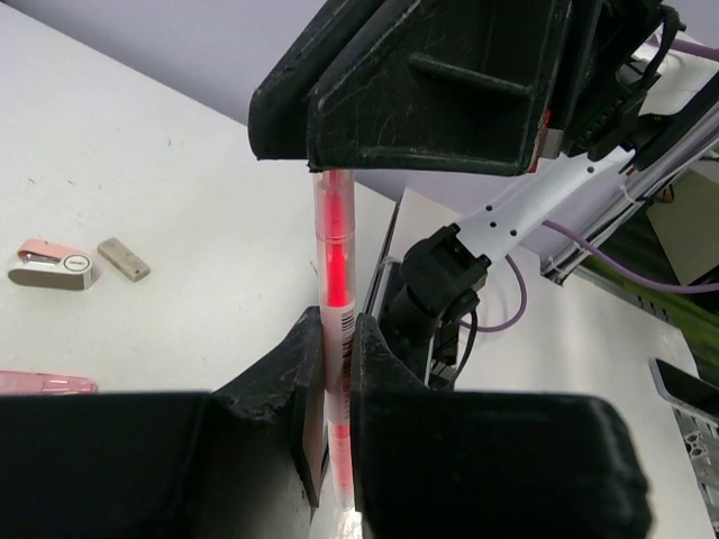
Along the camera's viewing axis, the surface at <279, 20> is 620 millimetres out.
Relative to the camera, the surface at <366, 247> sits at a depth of 631 millimetres.
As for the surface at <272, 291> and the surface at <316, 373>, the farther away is the surface at <272, 291>.
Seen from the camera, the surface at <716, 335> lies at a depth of 2793 millimetres.
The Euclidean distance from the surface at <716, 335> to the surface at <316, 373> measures 3564 millimetres.
